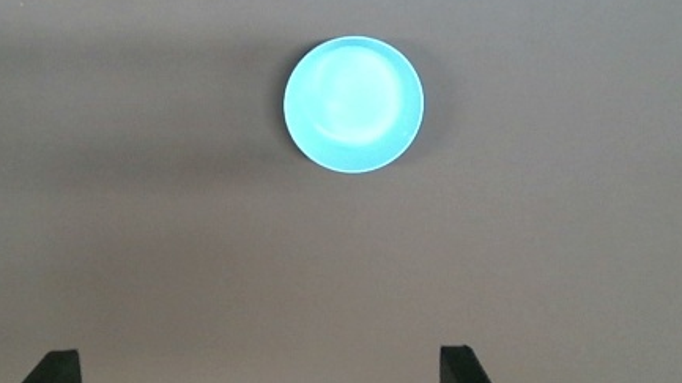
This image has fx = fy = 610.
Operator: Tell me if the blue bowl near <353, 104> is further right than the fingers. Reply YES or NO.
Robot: YES
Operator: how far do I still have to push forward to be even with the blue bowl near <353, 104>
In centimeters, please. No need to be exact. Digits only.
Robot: 41
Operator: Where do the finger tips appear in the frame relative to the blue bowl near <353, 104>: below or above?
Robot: below
